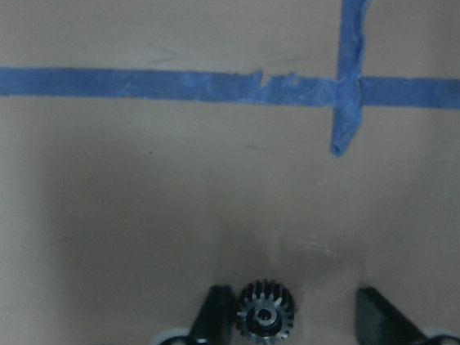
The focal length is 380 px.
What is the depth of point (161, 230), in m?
0.142
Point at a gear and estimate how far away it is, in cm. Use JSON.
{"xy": [265, 310], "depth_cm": 13.9}
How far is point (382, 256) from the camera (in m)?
0.139
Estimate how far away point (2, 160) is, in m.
0.139
